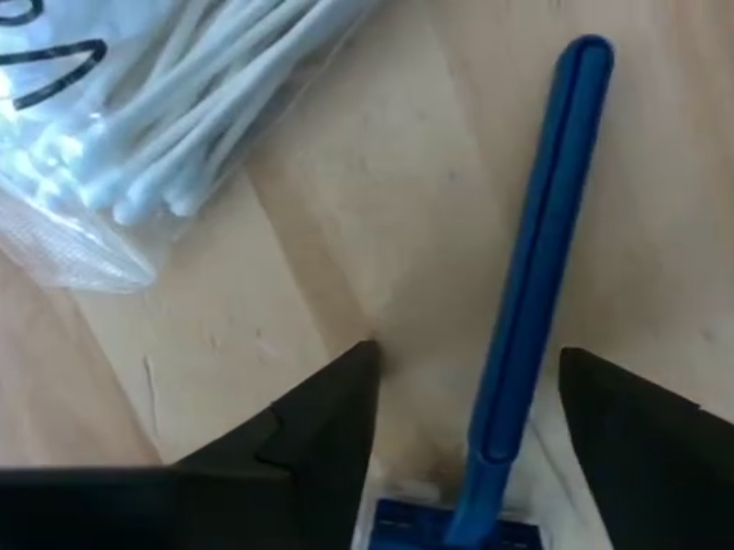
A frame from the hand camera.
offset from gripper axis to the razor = 11mm to the right, 26mm up
